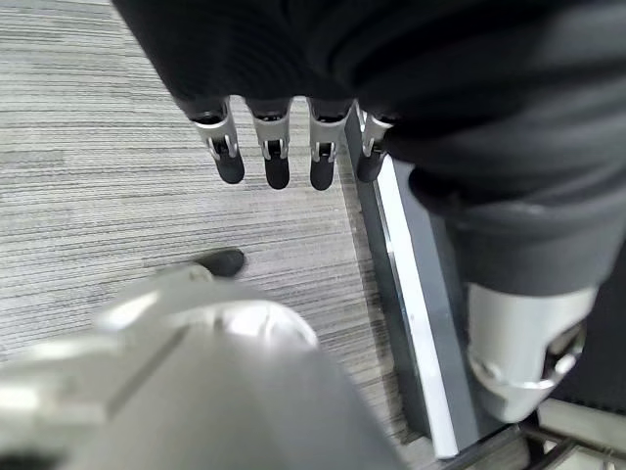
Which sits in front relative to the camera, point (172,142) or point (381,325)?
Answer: Point (172,142) is nearer.
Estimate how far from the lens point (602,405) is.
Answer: About 59.0 centimeters.
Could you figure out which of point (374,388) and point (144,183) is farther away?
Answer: That would be point (374,388).
